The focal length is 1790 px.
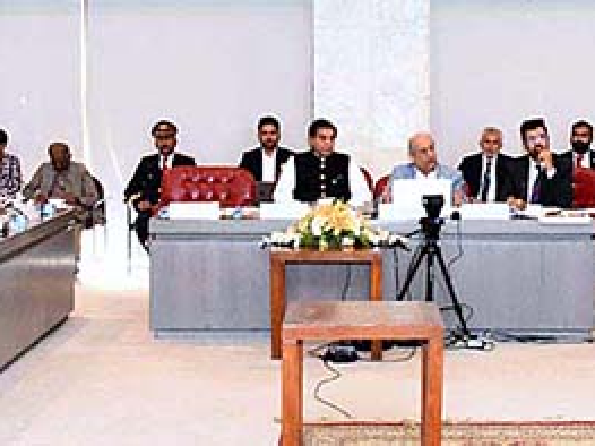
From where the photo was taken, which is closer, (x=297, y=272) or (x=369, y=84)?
(x=297, y=272)

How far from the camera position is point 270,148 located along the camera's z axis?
37.3 ft

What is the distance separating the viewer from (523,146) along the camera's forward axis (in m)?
12.3

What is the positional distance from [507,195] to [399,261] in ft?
7.55

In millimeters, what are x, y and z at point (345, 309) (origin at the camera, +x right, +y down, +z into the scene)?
(151, 274, 5713)

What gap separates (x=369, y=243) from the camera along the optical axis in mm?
8028

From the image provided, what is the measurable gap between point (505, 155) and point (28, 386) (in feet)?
17.7

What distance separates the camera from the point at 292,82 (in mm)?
12572

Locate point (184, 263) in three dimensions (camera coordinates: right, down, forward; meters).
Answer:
(-0.55, 0.20, 8.68)

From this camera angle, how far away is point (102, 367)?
25.8 ft

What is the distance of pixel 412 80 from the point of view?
39.4ft

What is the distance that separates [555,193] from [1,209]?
3.74 m

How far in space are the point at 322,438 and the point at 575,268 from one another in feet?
9.36

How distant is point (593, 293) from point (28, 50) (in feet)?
18.1

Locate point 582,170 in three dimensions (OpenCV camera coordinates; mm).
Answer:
(1783, -326, 11204)

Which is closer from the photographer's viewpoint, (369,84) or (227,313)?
(227,313)

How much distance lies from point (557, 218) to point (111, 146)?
189 inches

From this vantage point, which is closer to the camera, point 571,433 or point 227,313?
point 571,433

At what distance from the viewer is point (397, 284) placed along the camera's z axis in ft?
28.5

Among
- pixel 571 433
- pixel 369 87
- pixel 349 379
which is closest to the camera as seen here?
pixel 571 433

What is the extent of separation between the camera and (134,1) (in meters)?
12.6

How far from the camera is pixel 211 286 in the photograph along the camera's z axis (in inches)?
343

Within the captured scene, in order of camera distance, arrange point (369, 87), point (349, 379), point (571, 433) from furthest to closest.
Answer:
point (369, 87) → point (349, 379) → point (571, 433)
